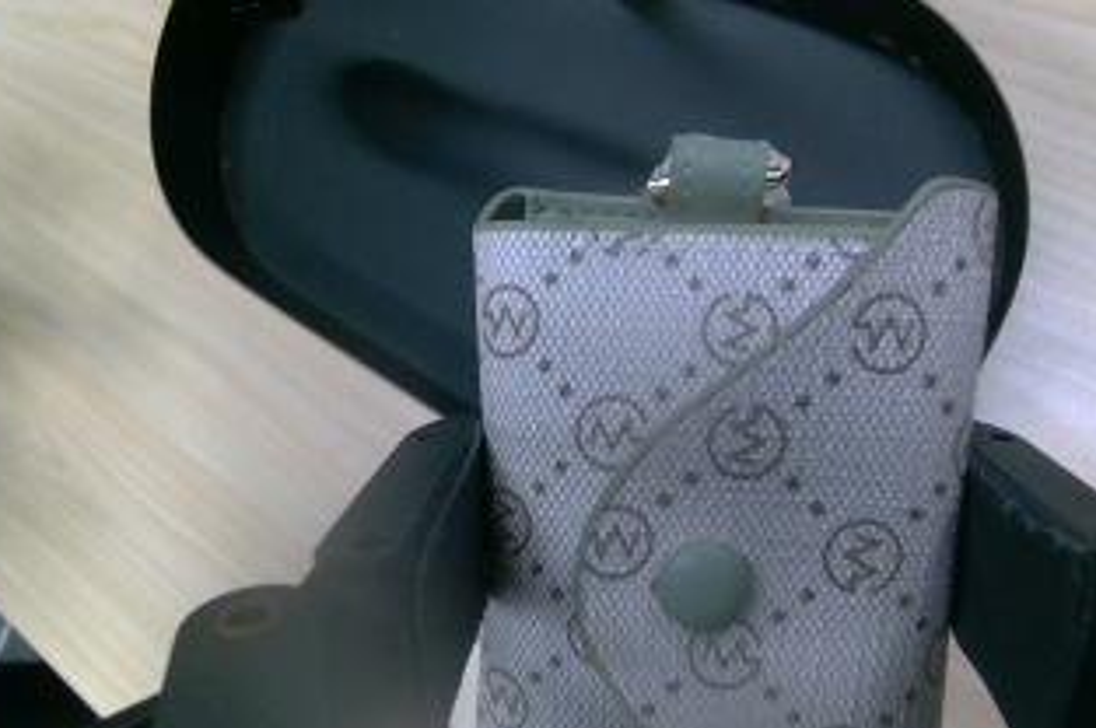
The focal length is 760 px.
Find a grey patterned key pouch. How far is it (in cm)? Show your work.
Location: (733, 341)
Opposite edges: (491, 488), (957, 488)
Size in pixels = 957 - 491 = 466 px
True size ≈ 5.0 cm
Depth = focal length × true size / size in pixels = 760 × 5.0 / 466 = 8.2 cm
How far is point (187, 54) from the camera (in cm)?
27.5
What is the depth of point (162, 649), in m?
0.29
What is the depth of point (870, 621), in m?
0.08
